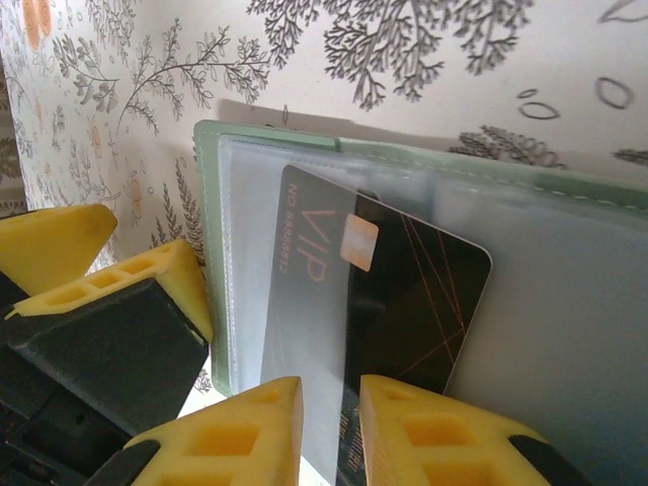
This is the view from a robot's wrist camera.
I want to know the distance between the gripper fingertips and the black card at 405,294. 0.030 meters
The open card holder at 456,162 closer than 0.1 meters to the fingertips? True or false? true
